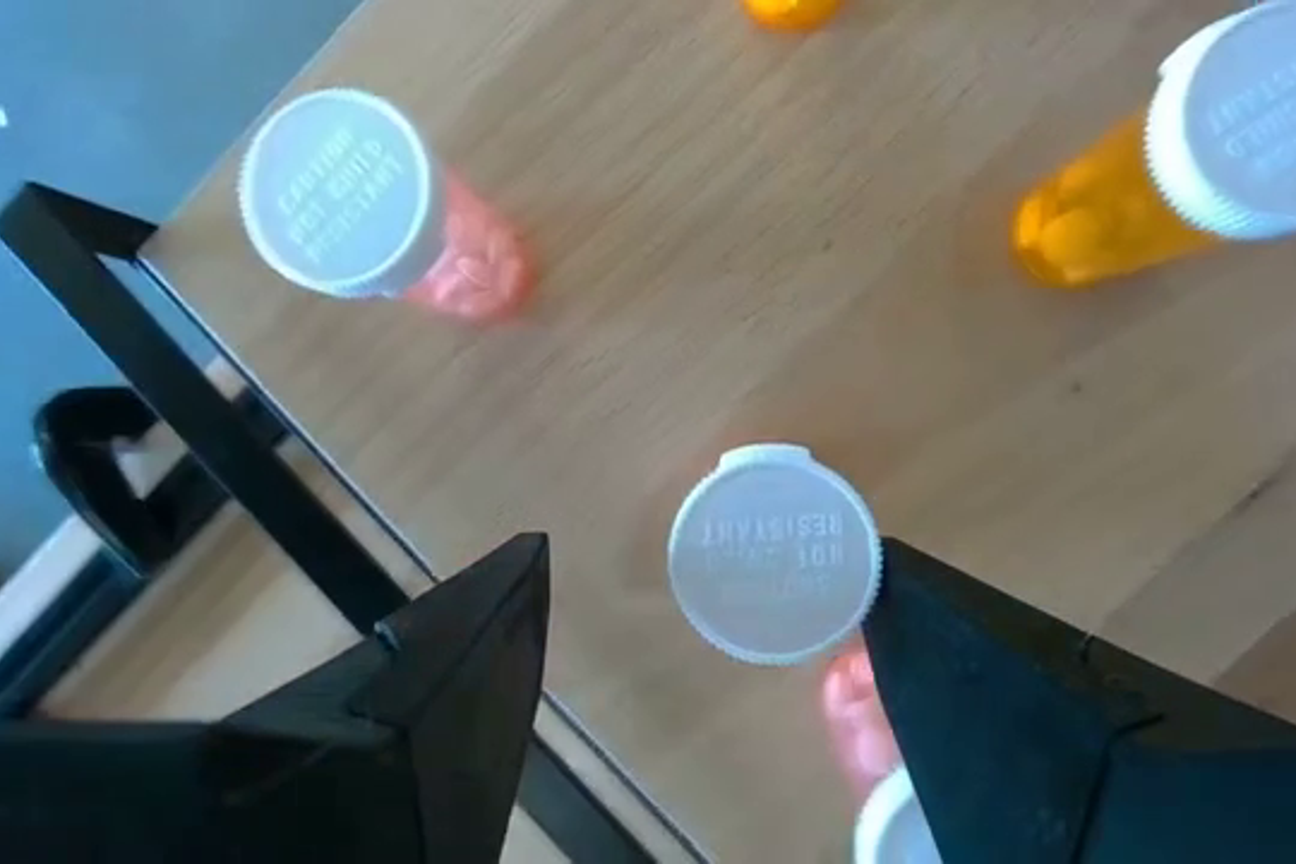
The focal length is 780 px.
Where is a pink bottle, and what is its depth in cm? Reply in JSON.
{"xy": [368, 224], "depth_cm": 9.9}
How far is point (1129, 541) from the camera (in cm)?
15.0
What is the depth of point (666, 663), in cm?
16.0
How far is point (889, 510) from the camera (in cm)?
15.4
